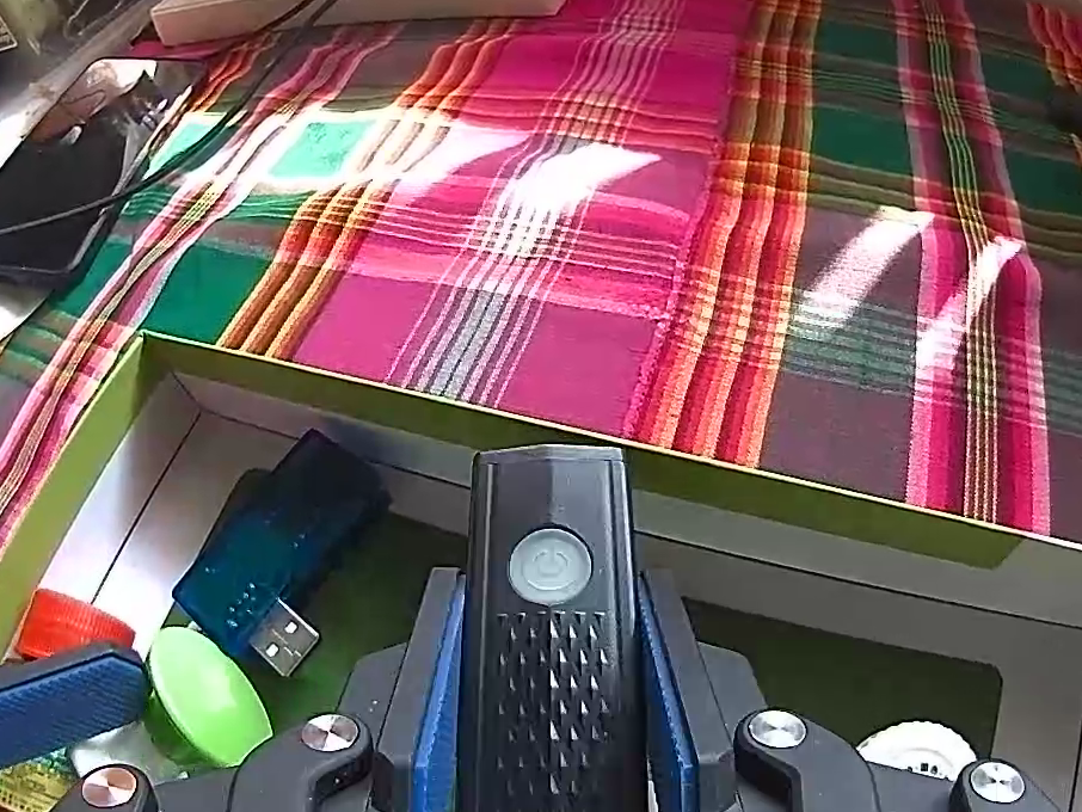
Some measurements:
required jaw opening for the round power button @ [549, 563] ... 1.3cm
